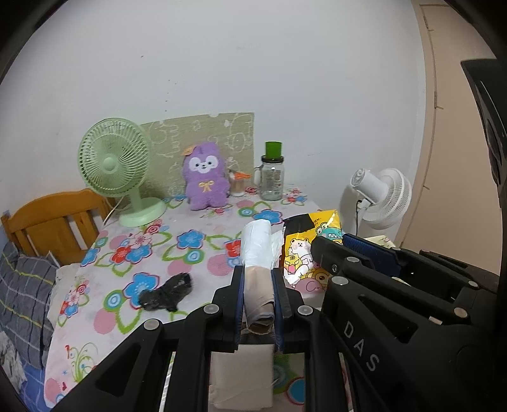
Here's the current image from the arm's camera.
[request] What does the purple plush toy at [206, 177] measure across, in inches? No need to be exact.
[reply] 5 inches.
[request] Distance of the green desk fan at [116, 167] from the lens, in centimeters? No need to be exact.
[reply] 37 centimeters.
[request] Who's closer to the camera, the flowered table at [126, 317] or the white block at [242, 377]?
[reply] The white block.
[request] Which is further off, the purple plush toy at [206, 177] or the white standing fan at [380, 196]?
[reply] The white standing fan.
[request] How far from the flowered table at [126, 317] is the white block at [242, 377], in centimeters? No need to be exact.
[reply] 23 centimeters.
